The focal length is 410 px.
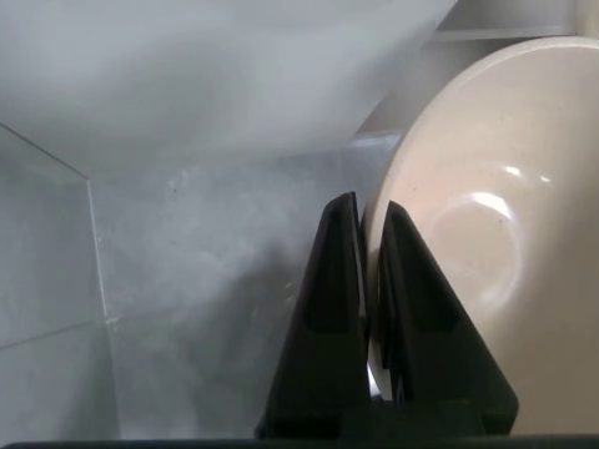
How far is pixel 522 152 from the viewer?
0.488ft

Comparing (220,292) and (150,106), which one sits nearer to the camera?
(150,106)

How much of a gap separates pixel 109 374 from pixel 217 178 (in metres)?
0.36

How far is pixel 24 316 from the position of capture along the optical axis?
46.1 cm

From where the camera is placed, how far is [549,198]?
0.505 feet

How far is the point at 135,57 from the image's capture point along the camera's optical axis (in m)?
0.31

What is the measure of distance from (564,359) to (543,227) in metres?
0.05

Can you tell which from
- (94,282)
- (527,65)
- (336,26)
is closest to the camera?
(527,65)

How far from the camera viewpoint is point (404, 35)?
333 millimetres

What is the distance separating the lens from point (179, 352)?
0.70 metres

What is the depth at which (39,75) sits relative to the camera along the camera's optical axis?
0.32 meters

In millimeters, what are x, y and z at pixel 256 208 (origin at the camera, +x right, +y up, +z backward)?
(-76, 28, -736)

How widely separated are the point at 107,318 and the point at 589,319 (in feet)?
2.27

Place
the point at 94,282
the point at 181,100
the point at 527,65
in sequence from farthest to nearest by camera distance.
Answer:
the point at 94,282, the point at 181,100, the point at 527,65

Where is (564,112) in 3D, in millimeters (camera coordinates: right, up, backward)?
(92, 39, -134)

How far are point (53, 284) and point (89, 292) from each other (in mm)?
107

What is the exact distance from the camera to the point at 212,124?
470mm

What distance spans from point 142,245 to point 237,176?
7.73 inches

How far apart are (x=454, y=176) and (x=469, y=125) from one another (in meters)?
0.02

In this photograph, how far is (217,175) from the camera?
732mm

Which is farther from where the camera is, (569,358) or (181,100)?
(181,100)

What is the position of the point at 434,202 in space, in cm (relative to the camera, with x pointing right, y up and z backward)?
(5.2, 0.8, -15.3)

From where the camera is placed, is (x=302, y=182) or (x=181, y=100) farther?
(x=302, y=182)
